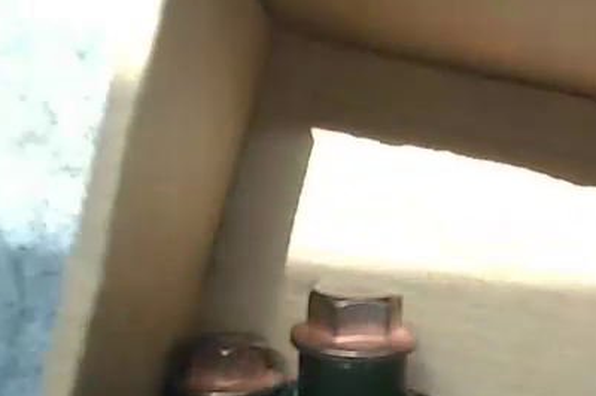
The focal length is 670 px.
max dimension of the copper-coloured hex-head bolt at column 346, row 328 - 1.8 cm
Euclidean the cardboard box at column 335, row 107–the copper-coloured hex-head bolt at column 346, row 328 - 4.9 cm
